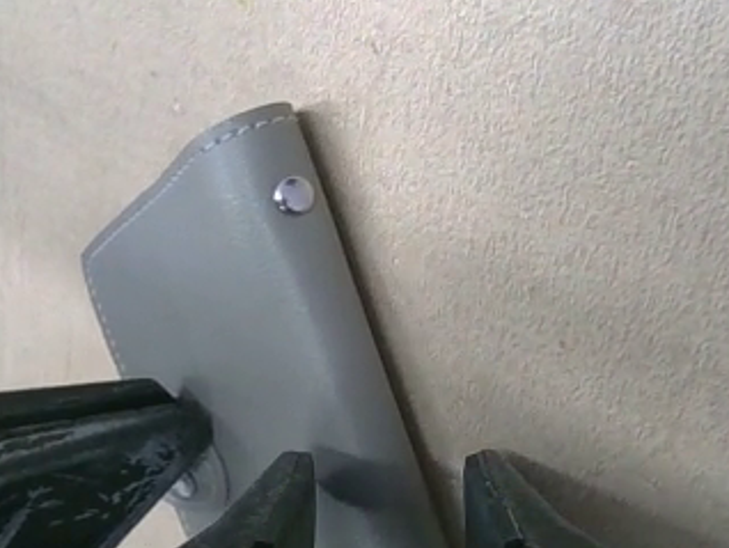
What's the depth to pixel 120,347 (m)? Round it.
approximately 0.20m

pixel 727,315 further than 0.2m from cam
no

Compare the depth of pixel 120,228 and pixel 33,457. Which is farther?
pixel 120,228

